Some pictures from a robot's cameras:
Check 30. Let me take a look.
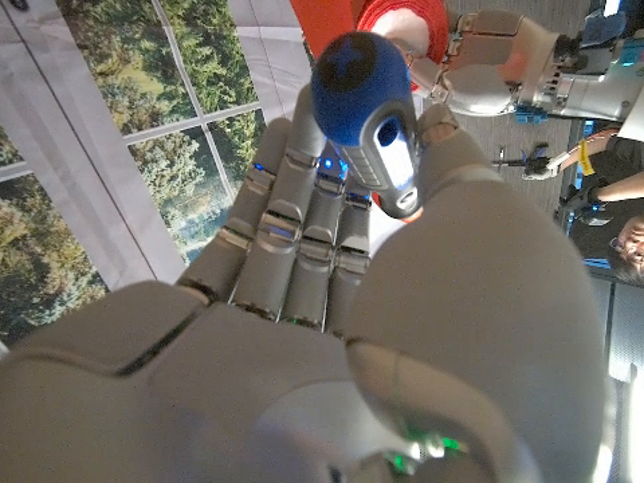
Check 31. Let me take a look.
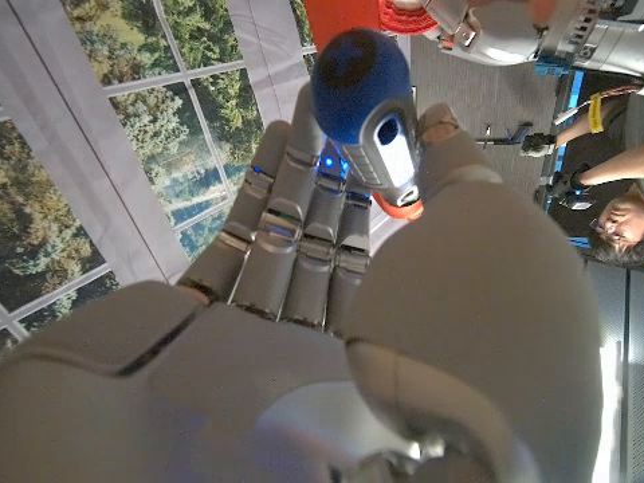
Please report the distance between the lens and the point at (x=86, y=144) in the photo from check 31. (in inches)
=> 16.7 in or so.
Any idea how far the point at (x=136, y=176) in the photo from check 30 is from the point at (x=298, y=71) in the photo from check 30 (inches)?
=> Around 14.3 in.
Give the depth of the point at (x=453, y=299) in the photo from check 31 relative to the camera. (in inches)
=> Its depth is about 2.1 in.
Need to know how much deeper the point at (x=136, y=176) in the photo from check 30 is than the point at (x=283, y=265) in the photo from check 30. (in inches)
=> Approximately 13.2 in.
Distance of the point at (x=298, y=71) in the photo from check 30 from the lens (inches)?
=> Somewhere near 24.5 in.
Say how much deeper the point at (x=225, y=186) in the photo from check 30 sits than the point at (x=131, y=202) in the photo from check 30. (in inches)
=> I'd say 3.7 in.
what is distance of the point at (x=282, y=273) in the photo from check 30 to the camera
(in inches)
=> Looks like 4.3 in.
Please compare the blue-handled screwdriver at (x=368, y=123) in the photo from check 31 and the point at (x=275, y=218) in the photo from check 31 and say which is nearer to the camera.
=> Should be the blue-handled screwdriver at (x=368, y=123) in the photo from check 31.
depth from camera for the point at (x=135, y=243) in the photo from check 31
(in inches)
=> It's roughly 19.1 in from the lens.
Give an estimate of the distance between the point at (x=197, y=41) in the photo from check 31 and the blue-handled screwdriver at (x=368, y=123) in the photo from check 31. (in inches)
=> It's about 20.9 in.
